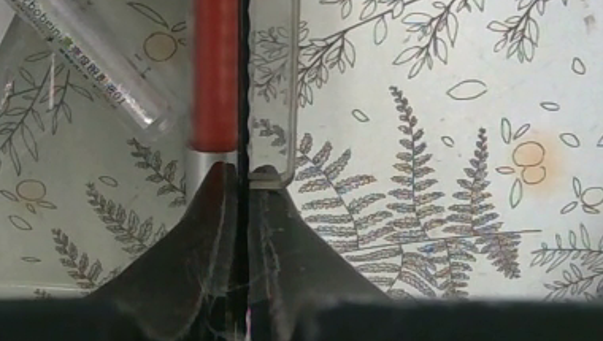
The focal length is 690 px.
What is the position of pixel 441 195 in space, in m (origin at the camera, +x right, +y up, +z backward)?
(0.039, -0.007, -0.201)

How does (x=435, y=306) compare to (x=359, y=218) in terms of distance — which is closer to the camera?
(x=435, y=306)

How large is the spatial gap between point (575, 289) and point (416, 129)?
0.239 ft

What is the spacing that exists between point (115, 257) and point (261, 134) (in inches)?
2.24

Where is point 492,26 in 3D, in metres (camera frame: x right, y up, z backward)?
(0.050, 0.038, -0.182)

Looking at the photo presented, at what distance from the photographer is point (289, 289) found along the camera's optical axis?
8.2cm

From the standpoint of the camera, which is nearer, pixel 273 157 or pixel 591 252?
pixel 273 157

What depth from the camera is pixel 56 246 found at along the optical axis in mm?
197

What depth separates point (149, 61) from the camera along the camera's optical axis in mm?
177

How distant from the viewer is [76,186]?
190 mm

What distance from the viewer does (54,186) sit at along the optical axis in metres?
0.190

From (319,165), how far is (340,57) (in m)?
0.031

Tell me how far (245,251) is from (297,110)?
0.307ft

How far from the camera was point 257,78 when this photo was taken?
0.182 metres

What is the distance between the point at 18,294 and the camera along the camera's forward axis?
0.202 meters

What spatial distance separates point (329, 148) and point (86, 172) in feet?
0.223

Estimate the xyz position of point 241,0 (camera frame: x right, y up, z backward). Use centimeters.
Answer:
(-1.1, 3.2, -12.6)

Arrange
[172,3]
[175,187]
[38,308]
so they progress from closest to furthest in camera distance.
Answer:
[38,308], [172,3], [175,187]

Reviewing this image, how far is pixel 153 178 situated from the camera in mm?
191

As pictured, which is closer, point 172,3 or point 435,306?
point 435,306

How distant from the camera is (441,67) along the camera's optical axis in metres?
0.185

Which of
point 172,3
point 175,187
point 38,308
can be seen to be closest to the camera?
point 38,308

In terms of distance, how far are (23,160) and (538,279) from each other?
6.06 inches
